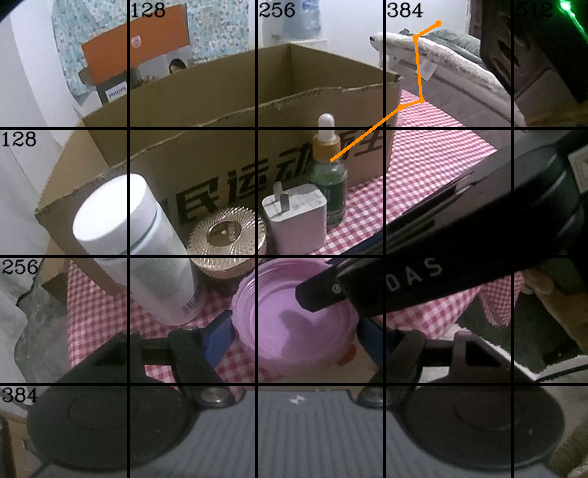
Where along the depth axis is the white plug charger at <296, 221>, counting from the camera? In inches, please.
7.6 inches.

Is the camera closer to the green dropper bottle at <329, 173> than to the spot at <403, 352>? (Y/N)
N.

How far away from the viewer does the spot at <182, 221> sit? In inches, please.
7.7 inches.

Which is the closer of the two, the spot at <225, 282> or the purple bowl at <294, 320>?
The purple bowl at <294, 320>.

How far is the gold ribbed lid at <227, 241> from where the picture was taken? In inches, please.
7.2 inches.

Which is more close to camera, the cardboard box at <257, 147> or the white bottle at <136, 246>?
The white bottle.

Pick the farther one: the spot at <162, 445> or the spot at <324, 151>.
The spot at <324, 151>.

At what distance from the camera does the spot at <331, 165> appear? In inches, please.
7.6 inches.

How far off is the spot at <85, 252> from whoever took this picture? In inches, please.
6.3 inches.

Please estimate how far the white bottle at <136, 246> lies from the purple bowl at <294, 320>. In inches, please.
3.8 inches.

